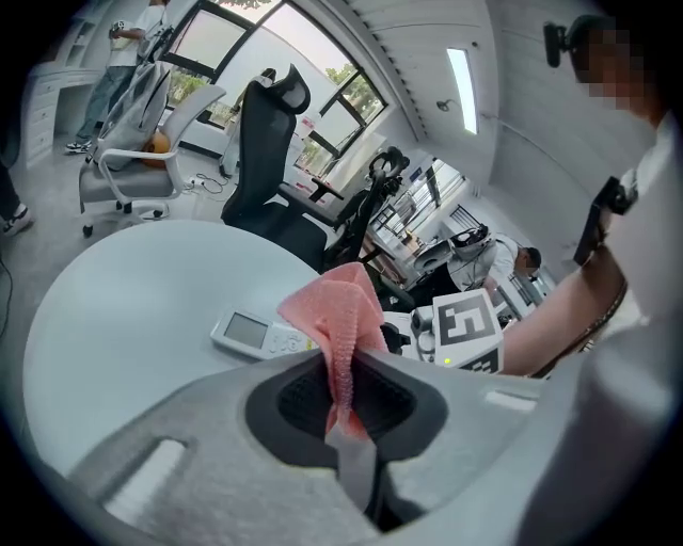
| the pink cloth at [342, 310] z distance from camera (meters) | 0.097 |
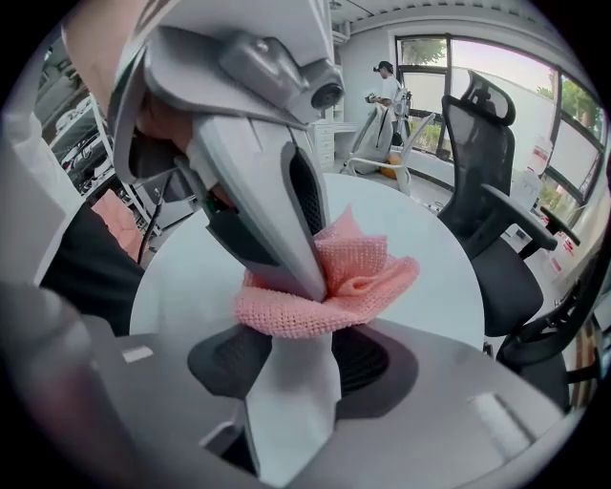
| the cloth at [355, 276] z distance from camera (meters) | 0.091 |
